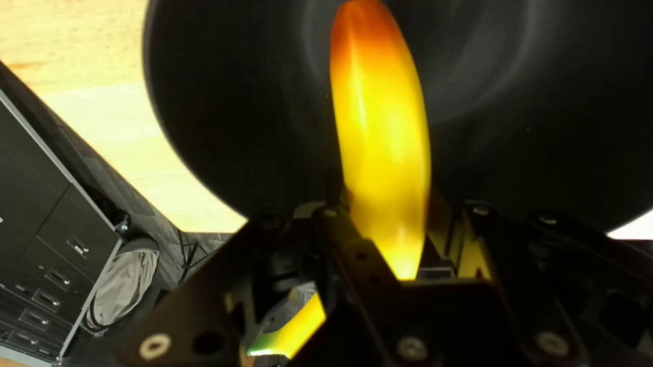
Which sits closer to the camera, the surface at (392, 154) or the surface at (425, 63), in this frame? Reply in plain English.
The surface at (392, 154) is the nearer one.

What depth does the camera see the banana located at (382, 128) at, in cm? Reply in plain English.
Depth: 13.2 cm.

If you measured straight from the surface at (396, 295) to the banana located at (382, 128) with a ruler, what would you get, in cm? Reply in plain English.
Estimated: 6.8 cm.

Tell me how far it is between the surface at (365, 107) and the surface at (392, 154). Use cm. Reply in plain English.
roughly 1.9 cm

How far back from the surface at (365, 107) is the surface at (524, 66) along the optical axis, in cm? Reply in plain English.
3.8 cm behind.

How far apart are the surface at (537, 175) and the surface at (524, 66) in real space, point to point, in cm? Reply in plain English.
5.2 cm or so.

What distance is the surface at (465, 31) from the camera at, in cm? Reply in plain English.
16.4 cm or so.

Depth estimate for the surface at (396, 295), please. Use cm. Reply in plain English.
Its depth is about 8.0 cm.

